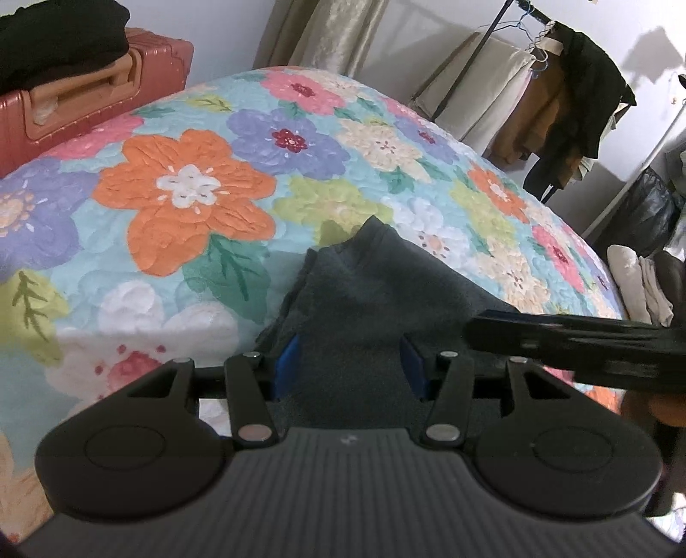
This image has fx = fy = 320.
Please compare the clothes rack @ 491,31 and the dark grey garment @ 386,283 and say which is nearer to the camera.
dark grey garment

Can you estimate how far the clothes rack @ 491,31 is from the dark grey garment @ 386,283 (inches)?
43

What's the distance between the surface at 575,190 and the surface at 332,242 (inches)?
59

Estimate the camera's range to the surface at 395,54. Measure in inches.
46

